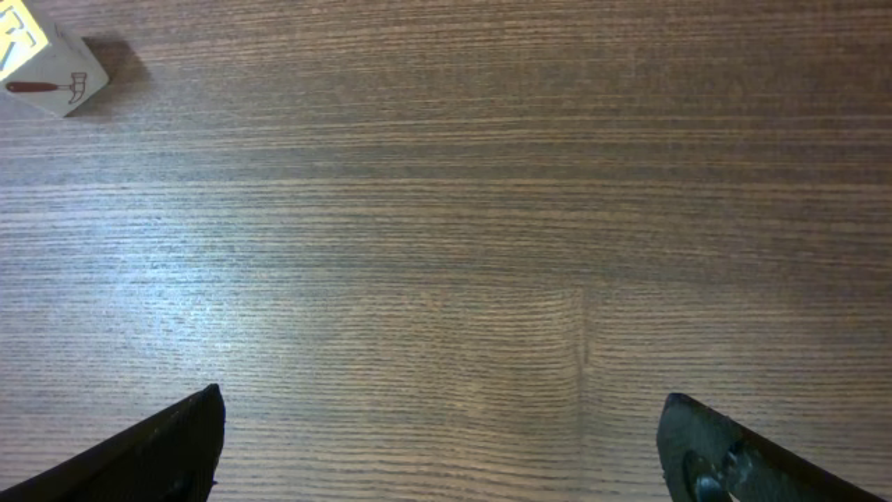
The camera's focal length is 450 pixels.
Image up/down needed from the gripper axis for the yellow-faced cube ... Up
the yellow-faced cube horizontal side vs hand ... Left
